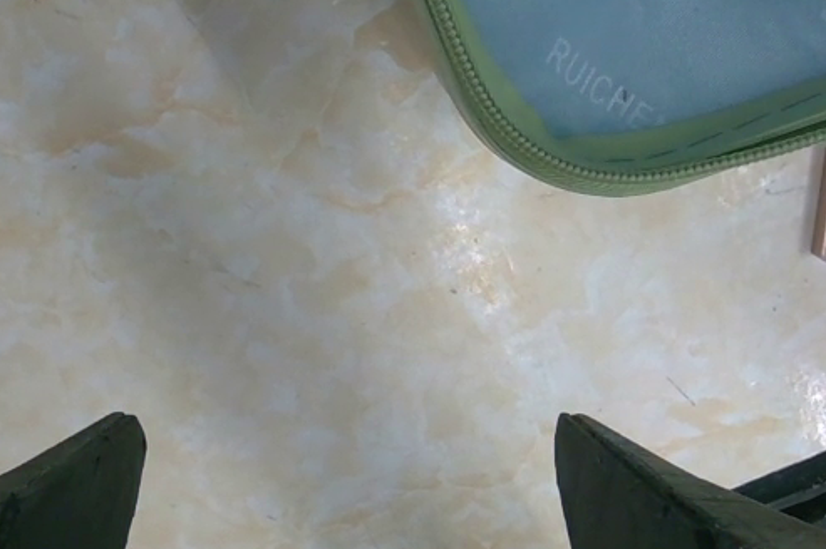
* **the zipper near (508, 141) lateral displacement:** Right by 0.034m
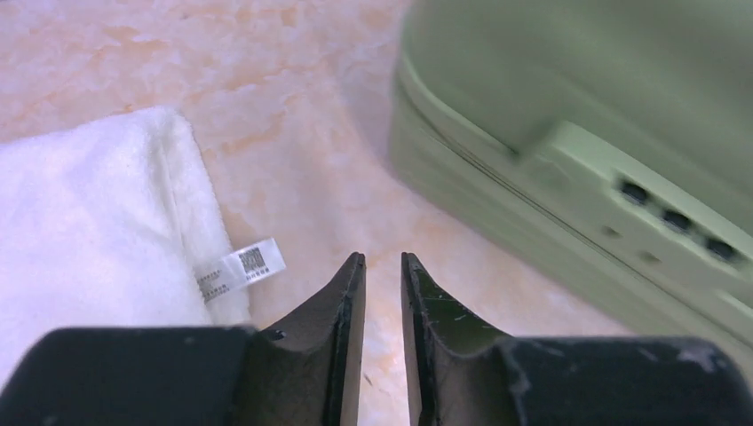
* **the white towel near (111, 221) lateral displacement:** Left by 0.161m
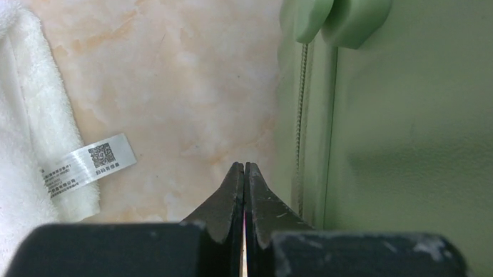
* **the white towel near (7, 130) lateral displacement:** Left by 0.147m
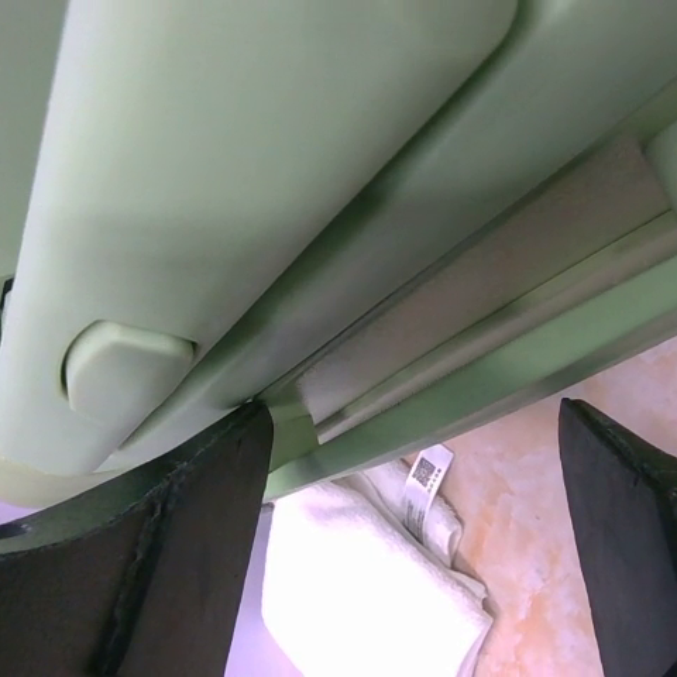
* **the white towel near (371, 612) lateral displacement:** Left by 0.027m
